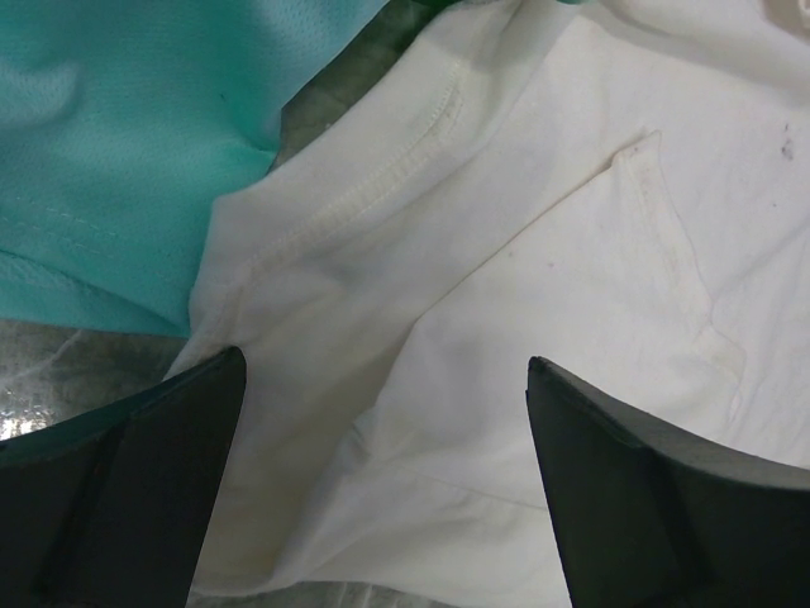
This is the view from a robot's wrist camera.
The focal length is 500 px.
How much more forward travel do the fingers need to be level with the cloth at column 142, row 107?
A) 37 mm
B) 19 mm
A
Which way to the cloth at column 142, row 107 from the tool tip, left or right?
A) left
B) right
A
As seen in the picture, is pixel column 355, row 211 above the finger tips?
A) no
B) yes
B
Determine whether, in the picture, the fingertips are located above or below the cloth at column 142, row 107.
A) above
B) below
B
